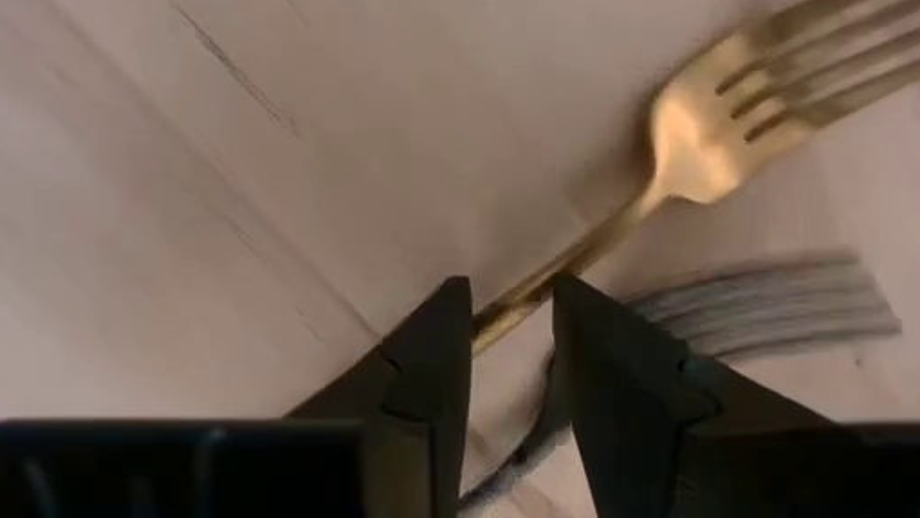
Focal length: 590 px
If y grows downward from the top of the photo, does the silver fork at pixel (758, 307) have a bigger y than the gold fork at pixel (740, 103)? yes
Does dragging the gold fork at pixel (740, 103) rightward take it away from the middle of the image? yes
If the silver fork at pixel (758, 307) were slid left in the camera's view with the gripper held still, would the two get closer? yes
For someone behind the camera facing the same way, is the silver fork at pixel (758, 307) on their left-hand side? no
